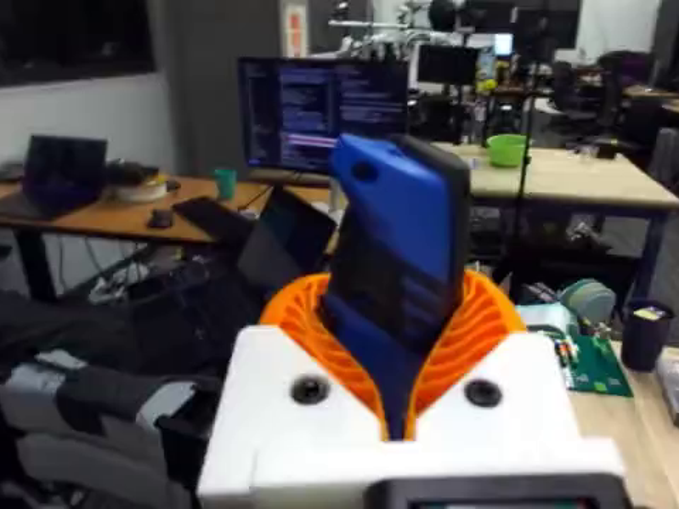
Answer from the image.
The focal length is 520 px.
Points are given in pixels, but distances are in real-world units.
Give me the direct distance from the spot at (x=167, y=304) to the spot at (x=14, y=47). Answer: Best guess: 2203 mm.
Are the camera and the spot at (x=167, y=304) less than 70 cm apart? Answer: No
